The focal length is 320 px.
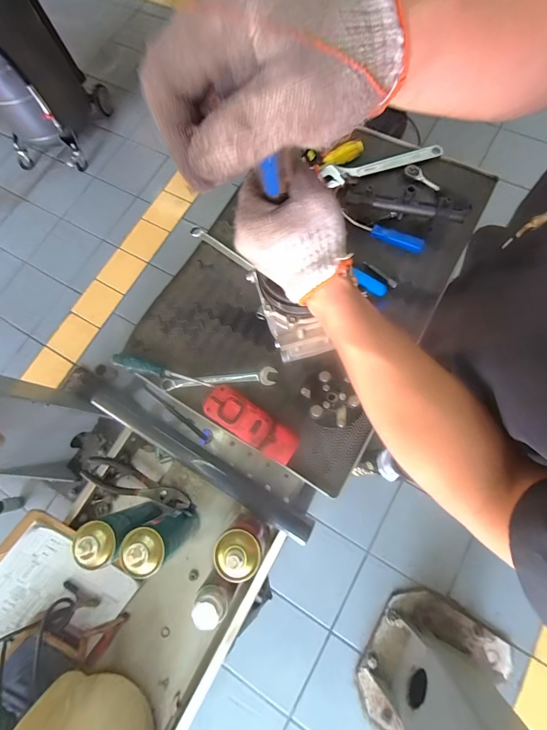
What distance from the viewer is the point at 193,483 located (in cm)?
56.8

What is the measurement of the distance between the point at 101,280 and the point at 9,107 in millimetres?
834

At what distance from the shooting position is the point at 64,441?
4.134 ft

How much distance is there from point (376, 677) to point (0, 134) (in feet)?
10.223

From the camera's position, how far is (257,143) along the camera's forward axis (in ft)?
0.528

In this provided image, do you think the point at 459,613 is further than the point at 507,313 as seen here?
Yes

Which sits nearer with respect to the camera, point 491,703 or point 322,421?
point 322,421

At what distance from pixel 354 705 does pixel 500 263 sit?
1443 millimetres

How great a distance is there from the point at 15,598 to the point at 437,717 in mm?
1116

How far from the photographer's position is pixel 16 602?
50.6 cm

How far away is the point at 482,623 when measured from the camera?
1088 millimetres

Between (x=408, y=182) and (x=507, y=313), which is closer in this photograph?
(x=507, y=313)

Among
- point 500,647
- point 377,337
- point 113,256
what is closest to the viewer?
point 377,337

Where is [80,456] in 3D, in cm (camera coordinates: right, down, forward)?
(-81.0, 38.6, 132.8)

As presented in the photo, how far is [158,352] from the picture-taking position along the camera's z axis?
553 millimetres

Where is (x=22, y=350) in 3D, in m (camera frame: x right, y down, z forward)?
(-1.195, -0.070, 1.507)

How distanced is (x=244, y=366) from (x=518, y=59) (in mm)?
458

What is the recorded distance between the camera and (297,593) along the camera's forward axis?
1146mm

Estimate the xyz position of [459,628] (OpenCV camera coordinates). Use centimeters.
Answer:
(62.3, 88.2, 105.8)

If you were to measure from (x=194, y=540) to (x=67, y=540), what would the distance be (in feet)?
0.675

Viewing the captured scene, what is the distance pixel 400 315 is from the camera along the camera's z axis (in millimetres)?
536

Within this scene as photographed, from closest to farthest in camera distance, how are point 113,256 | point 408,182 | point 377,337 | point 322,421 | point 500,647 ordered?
point 377,337
point 322,421
point 408,182
point 500,647
point 113,256

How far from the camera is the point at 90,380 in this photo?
1.425 meters
